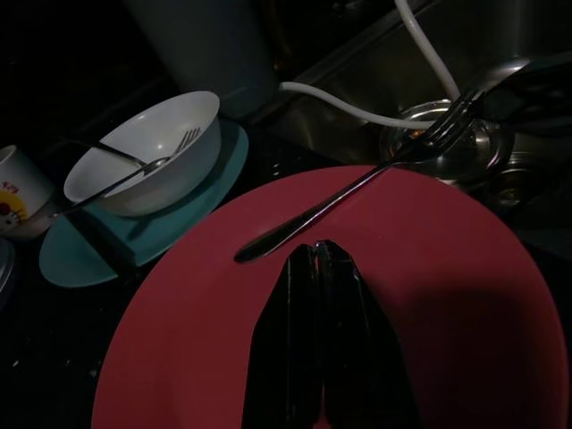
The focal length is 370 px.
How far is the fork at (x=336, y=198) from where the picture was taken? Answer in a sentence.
The fork at (x=336, y=198) appears at a camera distance of 9.0 inches.

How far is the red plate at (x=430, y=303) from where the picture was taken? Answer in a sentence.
The red plate at (x=430, y=303) appears at a camera distance of 6.6 inches.

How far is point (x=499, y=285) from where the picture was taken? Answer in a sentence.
Point (x=499, y=285) appears at a camera distance of 5.9 inches.

